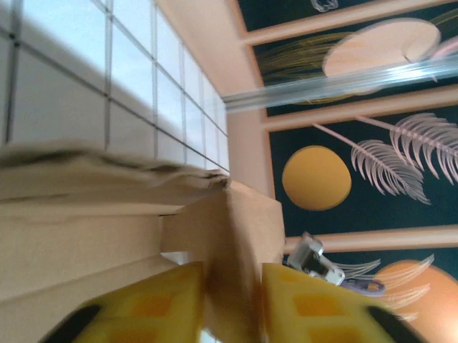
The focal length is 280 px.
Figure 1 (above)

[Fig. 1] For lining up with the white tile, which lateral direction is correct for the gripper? Left.
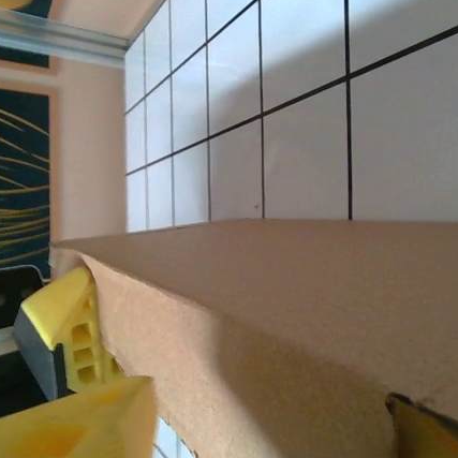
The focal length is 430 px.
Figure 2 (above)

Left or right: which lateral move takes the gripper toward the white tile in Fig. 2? Right.
